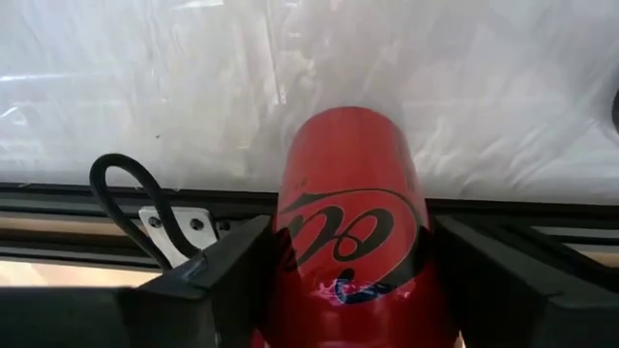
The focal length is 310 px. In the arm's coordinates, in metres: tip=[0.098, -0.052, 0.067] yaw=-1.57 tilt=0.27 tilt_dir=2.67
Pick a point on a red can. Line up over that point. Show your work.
Red can: at (352, 227)
Going straight down, the gripper lands at: (348, 130)
Error right in the picture ≈ 0.003 m
Error up in the picture ≈ 0.016 m, ignoring height (the point only appears below the landing spot because of the viewpoint)
Picture right, in the arm's axes = (cos(yaw), sin(yaw)) = (cos(-1.57), sin(-1.57)) = (0.001, -1.000)
Picture up, in the arm's axes = (-sin(yaw), cos(yaw)) = (1.000, 0.001)
Move = error right × picture right + error up × picture up = 0.003 × (0.001, -1.000) + 0.016 × (1.000, 0.001) = (0.016, -0.003) m
Target = tip + move = (0.098, -0.052) + (0.016, -0.003) = (0.114, -0.055) m
Distance to move = √(0.016² + (-0.003)²) = 0.016 m
Lined up to begin with (within 0.02 m)? 0.016 < 0.02, so yes
